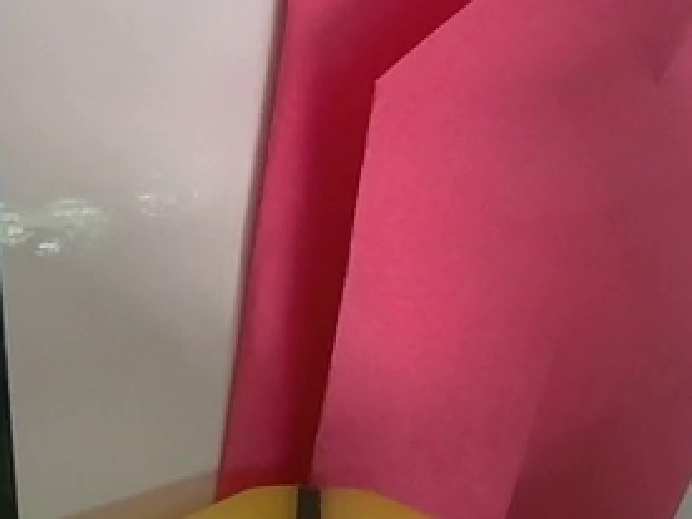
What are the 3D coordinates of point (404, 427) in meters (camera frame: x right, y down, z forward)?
(0.006, 0.017, 0.105)

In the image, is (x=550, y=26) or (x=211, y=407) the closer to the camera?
(x=211, y=407)

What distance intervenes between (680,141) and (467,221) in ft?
0.168

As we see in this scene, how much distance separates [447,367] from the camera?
0.109 metres

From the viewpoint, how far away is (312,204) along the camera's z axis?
101 mm

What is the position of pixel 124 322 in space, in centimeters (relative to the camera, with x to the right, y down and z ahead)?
(-2.0, 0.5, 8.7)

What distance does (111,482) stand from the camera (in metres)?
0.087

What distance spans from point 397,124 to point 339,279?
1.7 cm

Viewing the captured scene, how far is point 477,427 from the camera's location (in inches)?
4.43

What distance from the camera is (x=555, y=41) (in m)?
0.119

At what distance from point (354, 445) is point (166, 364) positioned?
0.073 ft

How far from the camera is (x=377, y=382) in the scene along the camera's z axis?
0.103 m

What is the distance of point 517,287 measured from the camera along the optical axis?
0.383 feet

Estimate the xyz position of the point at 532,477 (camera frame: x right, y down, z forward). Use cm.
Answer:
(2.2, 2.6, 12.2)

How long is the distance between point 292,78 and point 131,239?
2.4 centimetres

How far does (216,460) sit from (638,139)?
2.95 inches

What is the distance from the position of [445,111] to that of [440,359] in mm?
27

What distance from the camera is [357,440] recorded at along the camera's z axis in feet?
0.334

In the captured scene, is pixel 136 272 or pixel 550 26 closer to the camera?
pixel 136 272

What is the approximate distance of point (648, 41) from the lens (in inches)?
5.29

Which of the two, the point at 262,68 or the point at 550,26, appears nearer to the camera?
the point at 262,68
